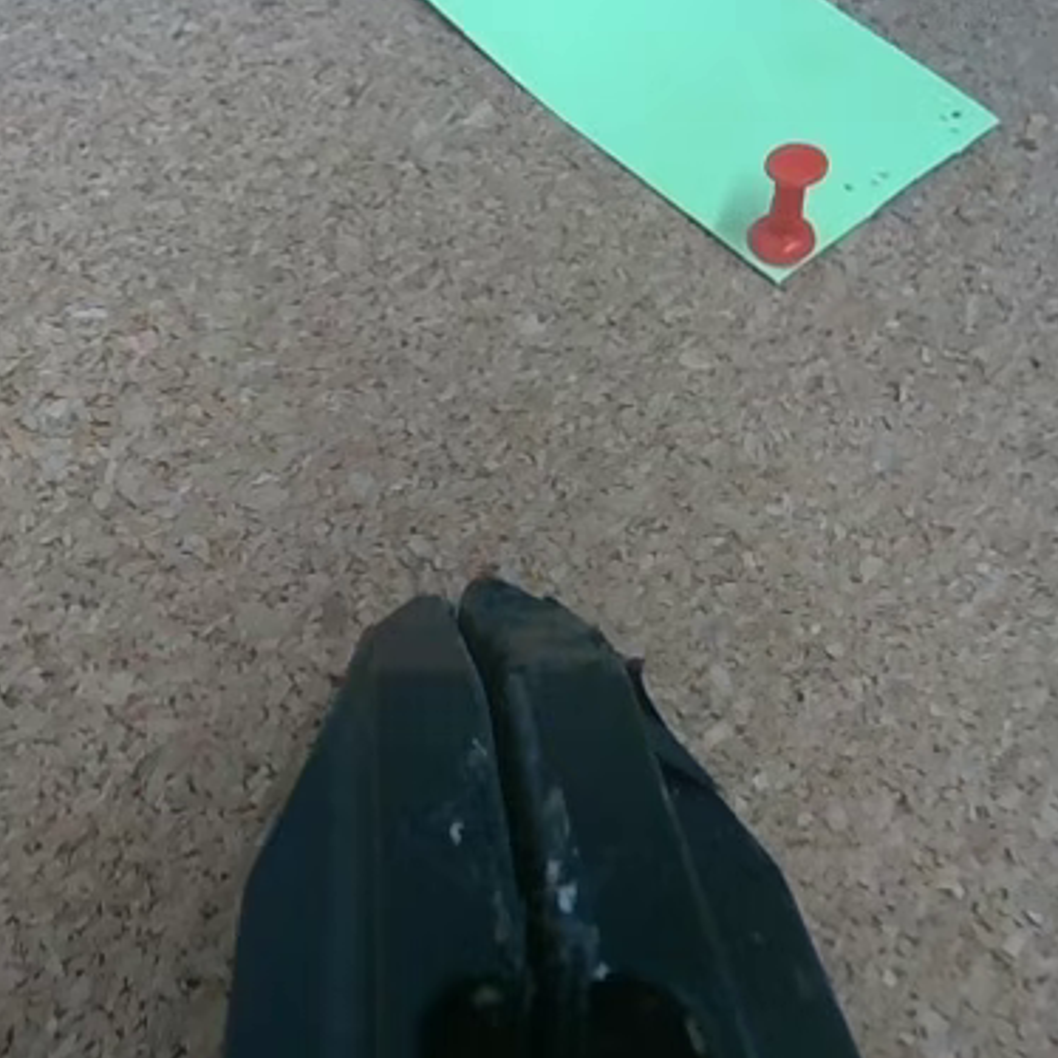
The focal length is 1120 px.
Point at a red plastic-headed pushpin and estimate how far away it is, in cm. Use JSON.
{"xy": [785, 202], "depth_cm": 13.3}
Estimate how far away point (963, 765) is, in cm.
10.4
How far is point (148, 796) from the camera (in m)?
0.097
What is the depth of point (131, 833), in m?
0.095
